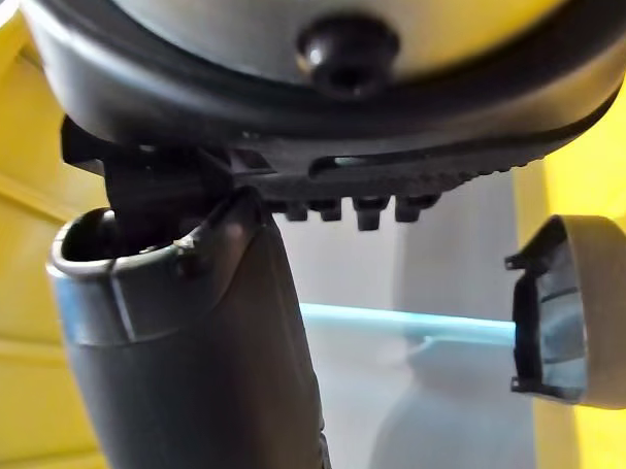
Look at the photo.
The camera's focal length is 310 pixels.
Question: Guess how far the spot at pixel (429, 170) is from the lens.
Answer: It's about 0.076 m away.

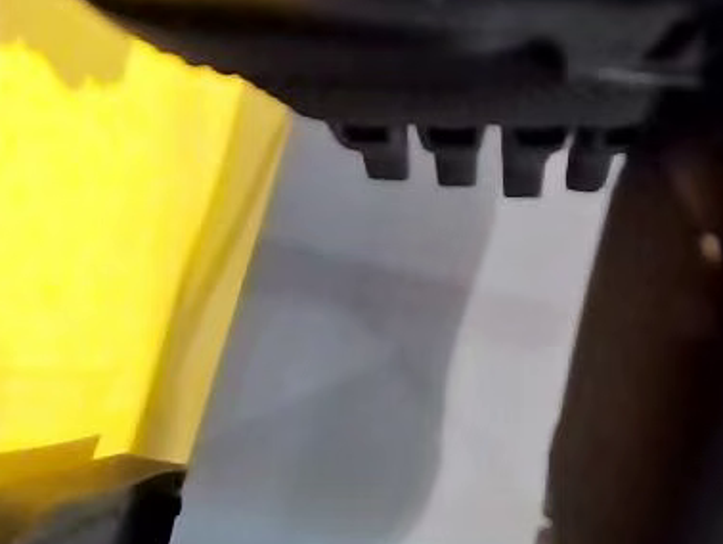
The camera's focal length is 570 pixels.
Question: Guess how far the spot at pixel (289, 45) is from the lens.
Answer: It's about 0.057 m away.

